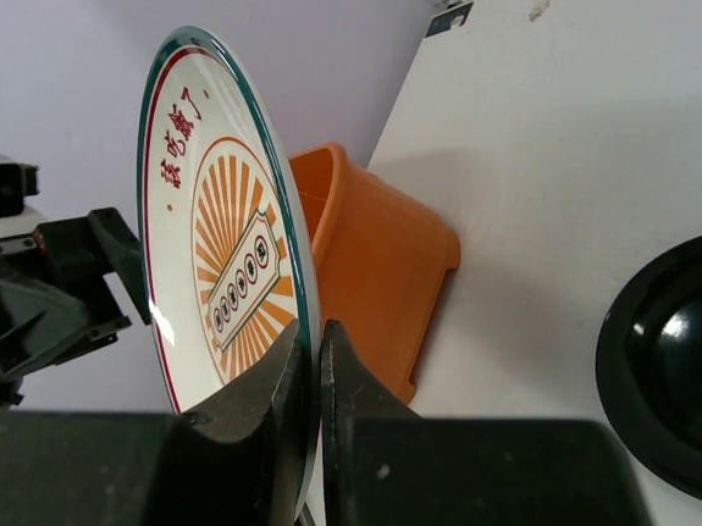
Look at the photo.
Operator: quick check: point column 335, row 6 or point column 661, row 55 closer to cam? Use a full sentence.
Robot: In the depth comparison of point column 335, row 6 and point column 661, row 55, the closer one is point column 661, row 55.
Operator: I want to know how far point column 612, row 167 is from the camera. Use a full sentence.
Robot: The depth of point column 612, row 167 is 382 mm.
Operator: depth from camera for point column 698, row 408
Use a full sentence.
Robot: Looking through the camera, point column 698, row 408 is about 267 mm away.
Operator: Point column 322, row 250 to point column 661, row 55, how far? Use a full sentence.
Robot: The actual distance between point column 322, row 250 and point column 661, row 55 is close to 306 mm.
Operator: Point column 224, row 209 further away than point column 491, row 187? Reply YES or NO.
Robot: NO
Operator: Compute the depth of point column 322, row 250 in camera coordinates. Use a full sentence.
Robot: By my estimate, point column 322, row 250 is 406 mm from the camera.
Operator: How much is the distance from point column 224, row 209 to point column 491, row 187? Use a full sentence.
Robot: A string stretched from point column 224, row 209 to point column 491, row 187 would measure 357 mm.
Operator: Point column 698, row 408 is how far from point column 335, row 6? Use a full sentence.
Robot: The real-world distance between point column 335, row 6 and point column 698, row 408 is approximately 711 mm.
